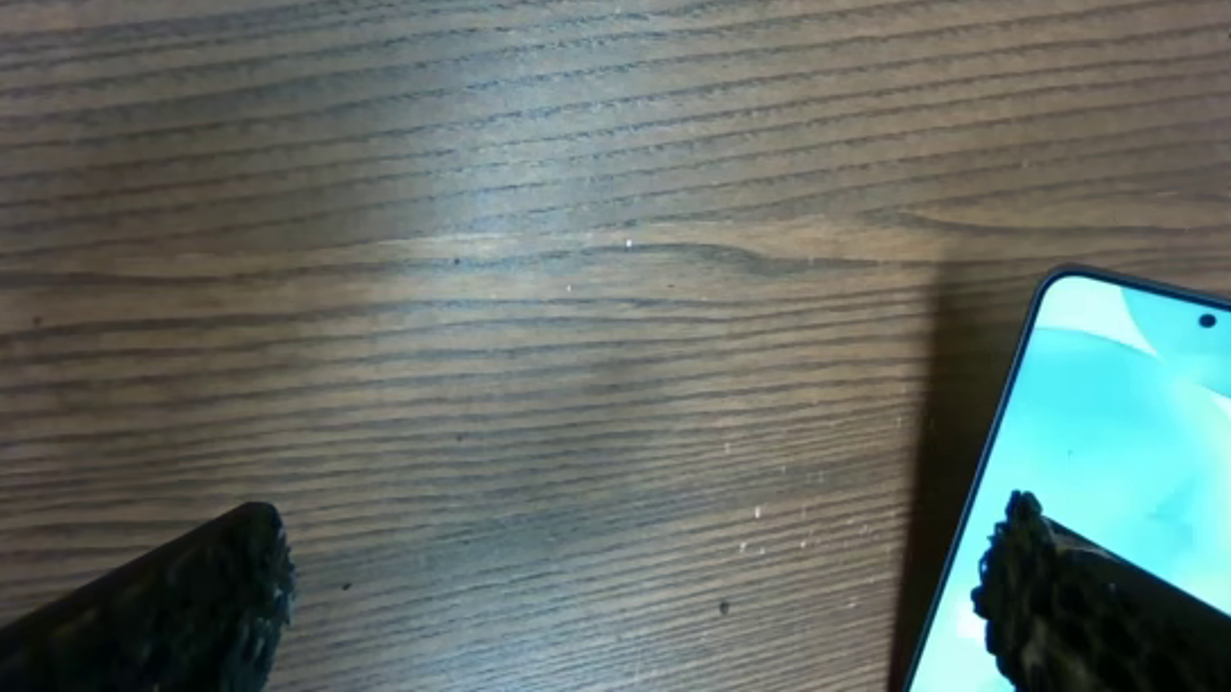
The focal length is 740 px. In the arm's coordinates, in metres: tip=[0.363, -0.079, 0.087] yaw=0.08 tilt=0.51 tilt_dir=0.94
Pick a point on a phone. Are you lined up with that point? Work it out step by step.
Phone: pixel (1184, 424)
Going straight down, the gripper lands at: (517, 391)
Offset right in the picture ≈ 0.163 m
Offset up in the picture ≈ -0.009 m
Picture right, in the arm's axes = (cos(yaw), sin(yaw)) = (cos(0.08), sin(0.08)) = (0.997, 0.080)
Picture up, in the arm's axes = (-sin(yaw), cos(yaw)) = (-0.080, 0.997)
Move = offset right × picture right + offset up × picture up = 0.163 × (0.997, 0.080) + (-0.009) × (-0.080, 0.997) = (0.163, 0.004) m
Target = tip + move = (0.363, -0.079) + (0.163, 0.004) = (0.526, -0.075) m
Length of the move = √(0.163² + 0.004²) = 0.163 m
Lined up (within 0.02 m)? 0.163 ≥ 0.02, so no
